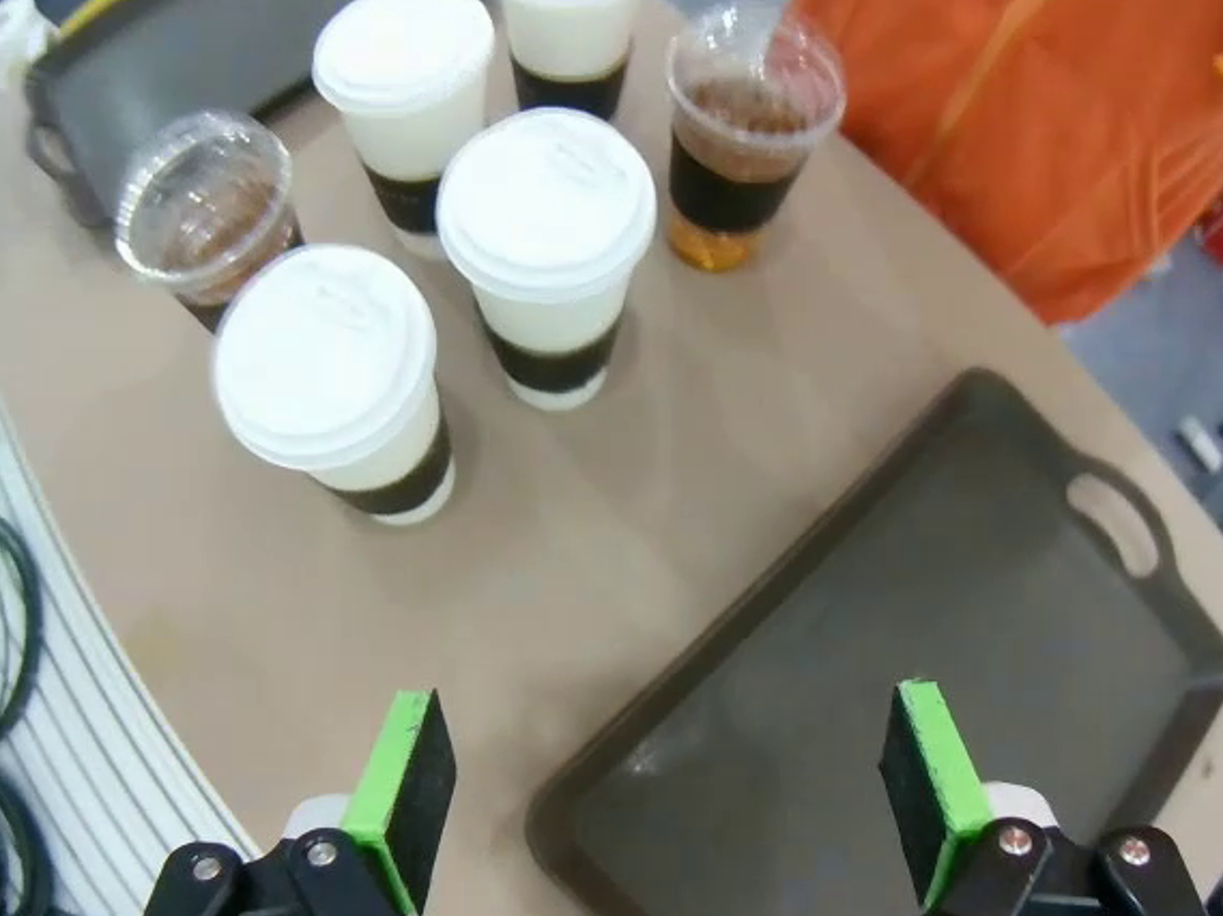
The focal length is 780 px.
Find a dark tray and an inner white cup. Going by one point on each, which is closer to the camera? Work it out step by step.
Dark tray: at (718, 826), depth: about 38.7 cm
Inner white cup: at (547, 198), depth: about 29.1 cm
Depths: 29.1 < 38.7
Closer: inner white cup
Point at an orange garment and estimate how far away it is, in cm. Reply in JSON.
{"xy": [1062, 99], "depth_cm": 40.9}
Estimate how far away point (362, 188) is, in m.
0.471
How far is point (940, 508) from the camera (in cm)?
45.4
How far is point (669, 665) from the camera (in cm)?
41.1
